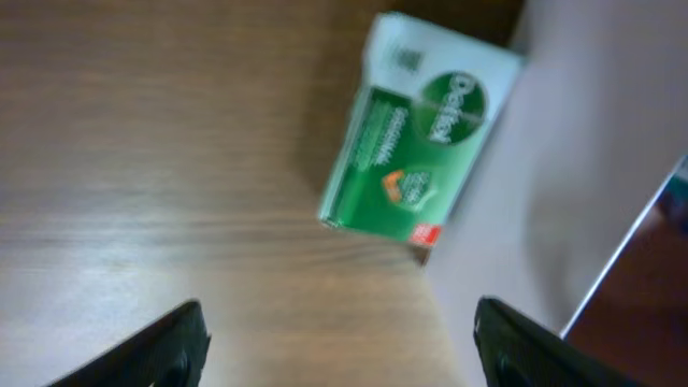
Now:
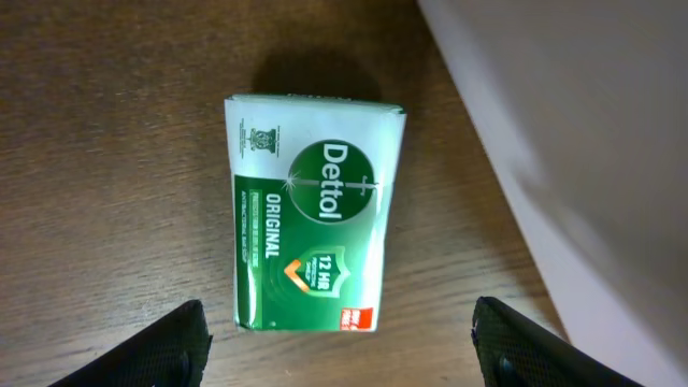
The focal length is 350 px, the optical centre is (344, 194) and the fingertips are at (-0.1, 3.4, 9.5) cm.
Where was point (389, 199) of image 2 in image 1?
[488, 134]
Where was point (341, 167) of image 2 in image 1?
[463, 97]
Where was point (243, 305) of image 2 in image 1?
[338, 203]
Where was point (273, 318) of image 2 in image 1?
[361, 219]
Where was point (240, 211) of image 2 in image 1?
[366, 116]
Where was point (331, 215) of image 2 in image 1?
[442, 138]
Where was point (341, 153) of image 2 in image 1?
[466, 85]
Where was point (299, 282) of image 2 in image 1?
[394, 191]
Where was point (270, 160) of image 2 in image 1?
[407, 77]
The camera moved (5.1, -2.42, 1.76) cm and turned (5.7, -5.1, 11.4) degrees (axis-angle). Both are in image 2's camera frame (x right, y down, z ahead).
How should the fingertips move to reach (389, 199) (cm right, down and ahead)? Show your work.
In image 1: (488, 134)
Lens distortion: small
Without the rotation = (488, 134) rotated by (-5.7, 5.1, -11.4) degrees = (511, 137)
Parallax in x = 511 - 389 = 122 px
Pixels from centre = 511 - 344 = 167 px
Depth = (focal length * move right - pixels from centre * move ahead) / parallax = (350 * 5.1 - 167 * 1.76) / 122 = (1785 - 293.92) / 122 = 1491.08 / 122 = 12.2 cm
Right of the camera = (x - centre x) * depth / focal length = (389 - 344) * 12.2 / 350 = 1.6 cm
Down from the camera = (y - centre y) * depth / focal length = (199 - 194) * 12.2 / 350 = 0.2 cm
From the fingertips = (right, down, depth) - fingertips = (1.6, 0.2, 12.2) - (-0.1, 3.4, 9.5) = (1.7, -3.2, 2.7) cm
Between the fingers? no
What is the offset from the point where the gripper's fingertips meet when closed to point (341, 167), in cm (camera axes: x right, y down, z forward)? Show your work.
In image 1: (463, 97)
Lens distortion: small
Without the rotation = (463, 97) rotated by (-5.7, 5.1, -11.4) degrees = (477, 106)
Parallax in x = 477 - 341 = 136 px
Pixels from centre = 477 - 344 = 133 px
Depth = (focal length * move right - pixels from centre * move ahead) / parallax = (350 * 5.1 - 133 * 1.76) / 136 = (1785 - 234.08) / 136 = 1550.92 / 136 = 11.4 cm
Right of the camera = (x - centre x) * depth / focal length = (341 - 344) * 11.4 / 350 = -0.1 cm
Down from the camera = (y - centre y) * depth / focal length = (167 - 194) * 11.4 / 350 = -0.9 cm
From the fingertips = (right, down, depth) - fingertips = (-0.1, -0.9, 11.4) - (-0.1, 3.4, 9.5) = (0.0, -4.3, 1.9) cm
Between the fingers? no
